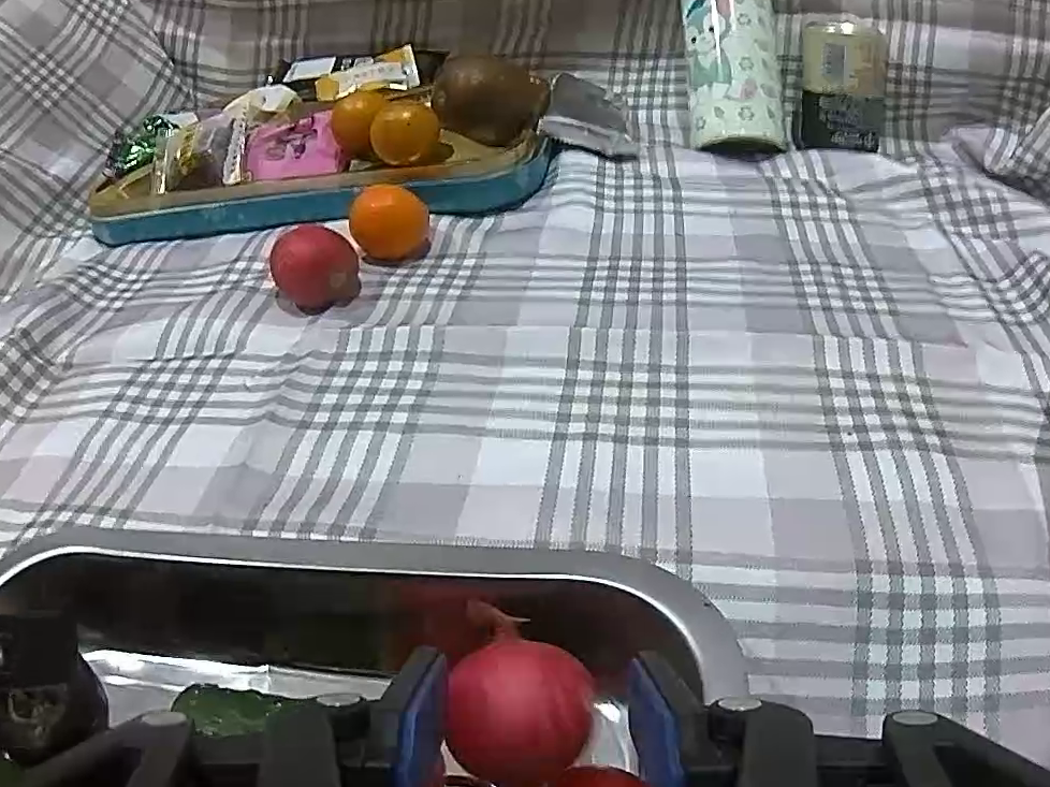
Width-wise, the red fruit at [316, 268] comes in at 0.04 metres.
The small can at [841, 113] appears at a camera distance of 0.46 metres.
